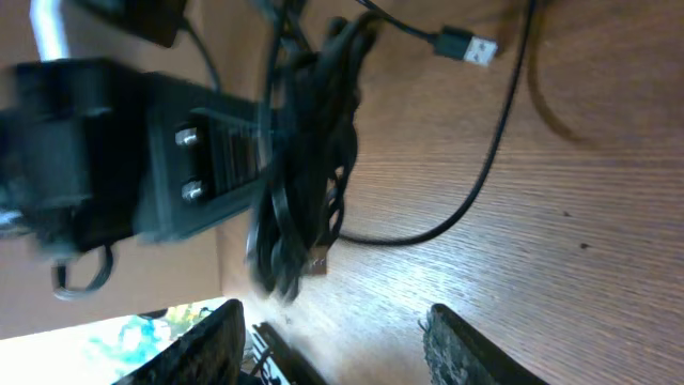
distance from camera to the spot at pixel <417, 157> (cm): 23.3
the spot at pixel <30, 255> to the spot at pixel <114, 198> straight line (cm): 78.4
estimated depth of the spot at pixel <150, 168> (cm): 12.6
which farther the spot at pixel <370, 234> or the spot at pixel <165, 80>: spot at pixel <370, 234>
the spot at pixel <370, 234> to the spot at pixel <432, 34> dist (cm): 15.5
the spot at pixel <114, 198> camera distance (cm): 12.1
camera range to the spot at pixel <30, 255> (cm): 68.2
